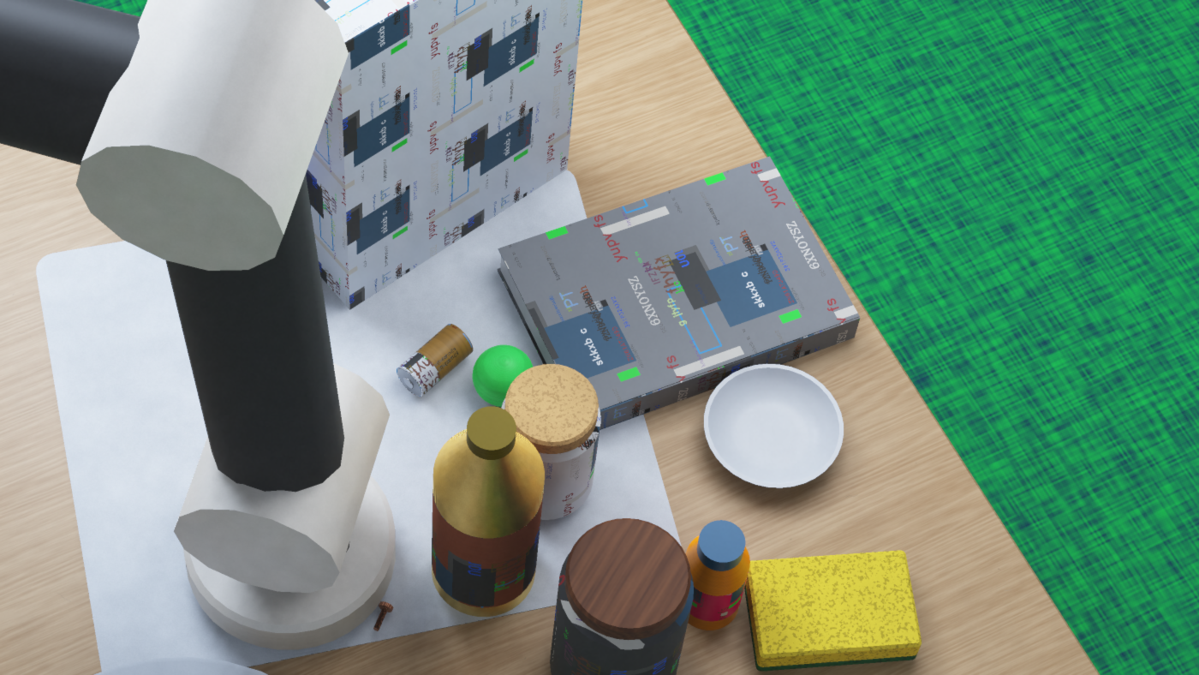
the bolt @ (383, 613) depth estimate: 5.6 feet.
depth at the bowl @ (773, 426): 5.9 feet.
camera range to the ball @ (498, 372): 5.8 feet.
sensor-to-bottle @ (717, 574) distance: 5.5 feet.
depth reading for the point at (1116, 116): 9.8 feet.
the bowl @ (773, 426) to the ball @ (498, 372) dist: 0.6 feet.
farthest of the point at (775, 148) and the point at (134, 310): The point at (775, 148).
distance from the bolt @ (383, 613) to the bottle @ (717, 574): 0.7 feet.
